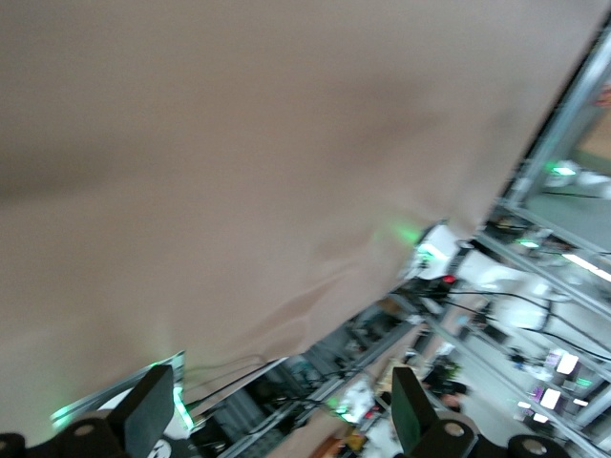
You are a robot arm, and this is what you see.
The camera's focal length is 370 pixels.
How far back from the lens is the point at (464, 45)?
Roughly 29.4 in from the viewpoint.
Compared with the point at (342, 48), is the point at (96, 166) closer to the camera? True or false?
True.
what depth is the point at (149, 122) at
14.7 in.
How far off is the point at (245, 280) from the point at (291, 236)?
It's about 4.4 in.
Find the depth of the point at (245, 280).
I'd say 25.4 in.
